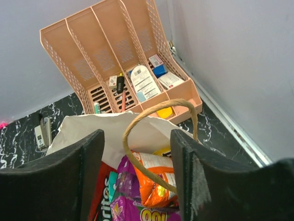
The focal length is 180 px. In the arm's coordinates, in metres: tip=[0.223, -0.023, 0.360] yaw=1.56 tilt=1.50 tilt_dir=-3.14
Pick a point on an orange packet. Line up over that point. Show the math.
Orange packet: pixel (158, 195)
Spot straight below the gripper: (168, 184)
Offset right in the image ≈ -0.018 m
Offset up in the image ≈ -0.015 m
Image right, in the arm's axes = (cos(yaw), sin(yaw)) = (cos(1.56), sin(1.56)) = (0.011, 1.000)
Image up, in the arm's axes = (-sin(yaw), cos(yaw)) = (-1.000, 0.011)
Move = offset right × image right + offset up × image up = -0.018 × (0.011, 1.000) + (-0.015) × (-1.000, 0.011) = (0.015, -0.018) m
Target = tip + move = (0.223, -0.023) + (0.015, -0.018) = (0.238, -0.041) m
Length of the move = √(0.015² + (-0.018)²) = 0.023 m
Lined up to begin with (within 0.02 m)? 0.023 ≥ 0.02, so no
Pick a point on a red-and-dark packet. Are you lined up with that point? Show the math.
Red-and-dark packet: pixel (103, 198)
Spot straight below the gripper: (168, 184)
Offset right in the image ≈ -0.135 m
Offset up in the image ≈ -0.004 m
Image right, in the arm's axes = (cos(yaw), sin(yaw)) = (cos(1.56), sin(1.56)) = (0.011, 1.000)
Image up, in the arm's axes = (-sin(yaw), cos(yaw)) = (-1.000, 0.011)
Move = offset right × image right + offset up × image up = -0.135 × (0.011, 1.000) + (-0.004) × (-1.000, 0.011) = (0.003, -0.135) m
Target = tip + move = (0.223, -0.023) + (0.003, -0.135) = (0.226, -0.158) m
Length of the move = √(0.003² + (-0.135)²) = 0.135 m
Lined up (within 0.02 m)? 0.135 ≥ 0.02, so no
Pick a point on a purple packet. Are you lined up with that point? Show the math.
Purple packet: pixel (134, 202)
Spot straight below the gripper: (168, 184)
Offset right in the image ≈ -0.067 m
Offset up in the image ≈ -0.018 m
Image right, in the arm's axes = (cos(yaw), sin(yaw)) = (cos(1.56), sin(1.56)) = (0.011, 1.000)
Image up, in the arm's axes = (-sin(yaw), cos(yaw)) = (-1.000, 0.011)
Move = offset right × image right + offset up × image up = -0.067 × (0.011, 1.000) + (-0.018) × (-1.000, 0.011) = (0.017, -0.067) m
Target = tip + move = (0.223, -0.023) + (0.017, -0.067) = (0.240, -0.090) m
Length of the move = √(0.017² + (-0.067)²) = 0.069 m
Lined up (within 0.02 m)? 0.069 ≥ 0.02, so no
